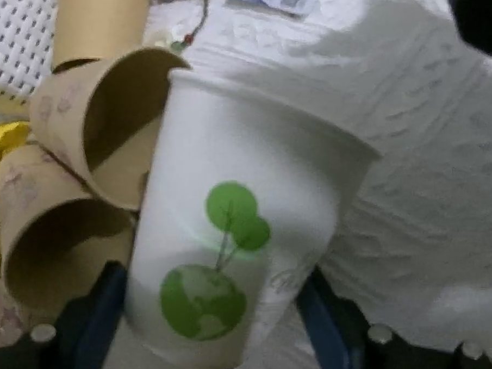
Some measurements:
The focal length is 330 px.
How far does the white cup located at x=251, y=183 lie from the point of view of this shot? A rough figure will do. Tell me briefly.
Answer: About 8 cm.
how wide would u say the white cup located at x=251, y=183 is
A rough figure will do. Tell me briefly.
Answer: Somewhere near 5 cm.
